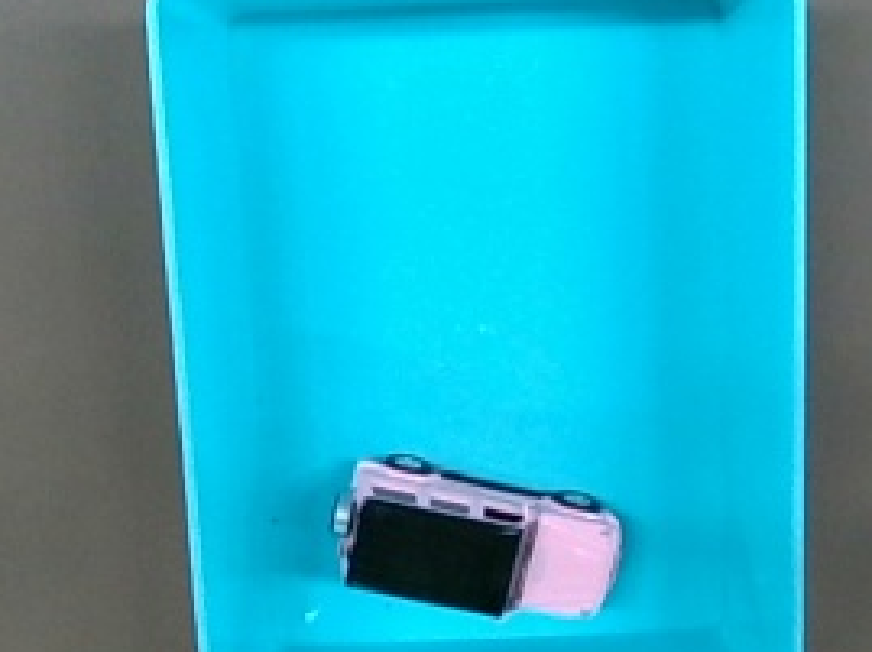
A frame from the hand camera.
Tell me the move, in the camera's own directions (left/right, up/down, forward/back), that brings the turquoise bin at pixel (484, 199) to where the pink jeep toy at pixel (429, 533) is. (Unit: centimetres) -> Left by 2 centimeters, down by 14 centimeters and back by 2 centimeters
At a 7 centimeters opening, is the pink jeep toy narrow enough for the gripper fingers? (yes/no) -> Yes
